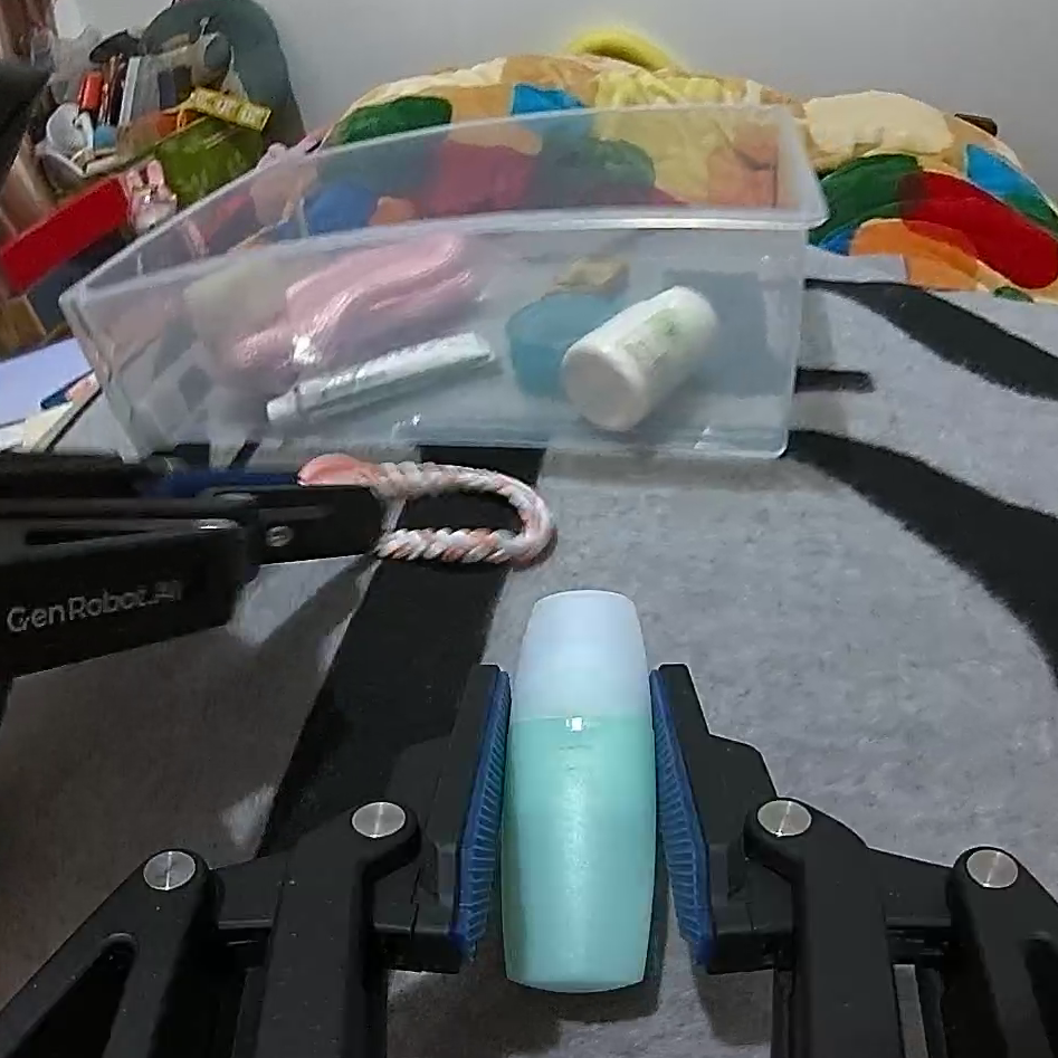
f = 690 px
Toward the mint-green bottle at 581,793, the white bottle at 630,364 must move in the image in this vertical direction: down.
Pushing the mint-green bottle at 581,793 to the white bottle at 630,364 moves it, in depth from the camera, farther
